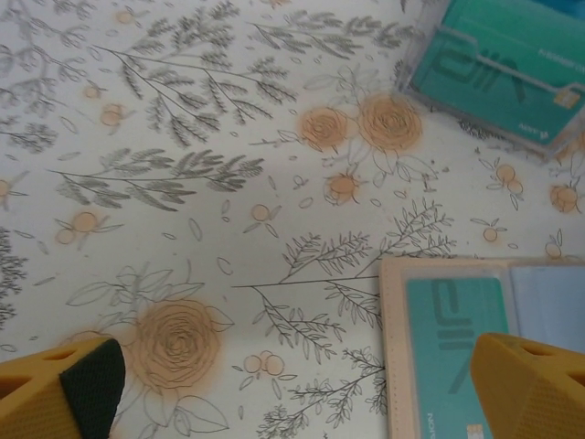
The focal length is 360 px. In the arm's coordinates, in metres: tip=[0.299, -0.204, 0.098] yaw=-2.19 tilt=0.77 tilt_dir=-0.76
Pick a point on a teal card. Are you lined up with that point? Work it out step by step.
Teal card: pixel (452, 344)
Where the gripper would land, going straight down: (271, 347)
Gap right in the image ≈ 0.091 m
Gap up in the image ≈ 0.000 m
Image right, in the arm's axes = (cos(yaw), sin(yaw)) = (cos(-2.19), sin(-2.19)) = (-0.580, -0.814)
Image up, in the arm's axes = (-sin(yaw), cos(yaw)) = (0.814, -0.580)
Move = gap right × image right + gap up × image up = 0.091 × (-0.580, -0.814) + 0.000 × (0.814, -0.580) = (-0.053, -0.074) m
Target = tip + move = (0.299, -0.204) + (-0.053, -0.074) = (0.246, -0.278) m
Distance to move = √((-0.053)² + (-0.074)²) = 0.091 m
Lined up (within 0.02 m)? 0.091 ≥ 0.02, so no
